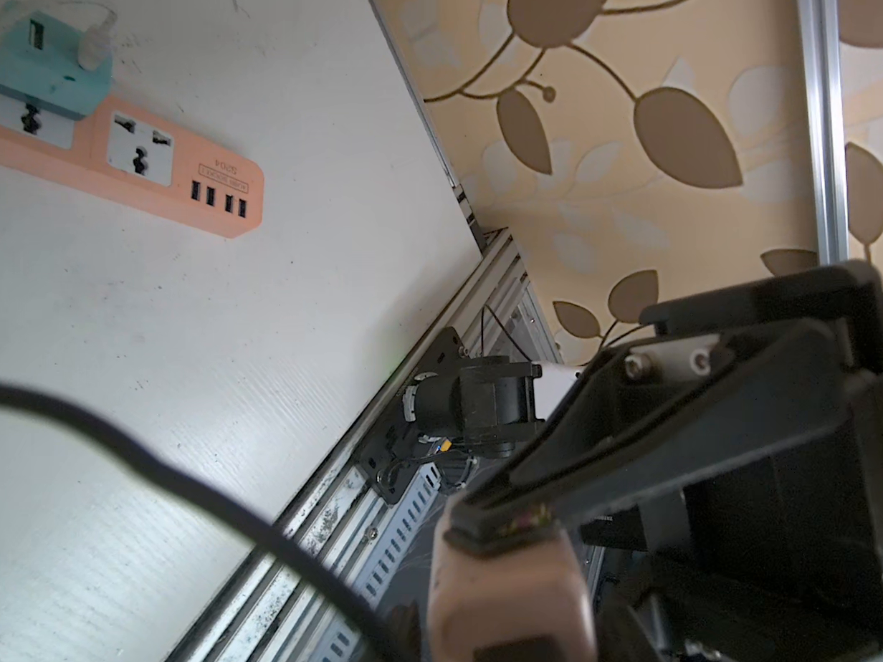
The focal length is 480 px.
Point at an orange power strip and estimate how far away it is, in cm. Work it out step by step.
Pixel: (118, 154)
Edges: (85, 191), (115, 97)
Apparent size = √((115 − 85)² + (191 − 97)²) = 99 px
Physical size ≈ 5.5 cm
Distance from the camera = focal length × physical size ÷ apparent size = 480 × 5.5 ÷ 99 = 26.7 cm
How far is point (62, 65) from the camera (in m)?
0.23
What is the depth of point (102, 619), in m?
0.28
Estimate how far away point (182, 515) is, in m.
0.32
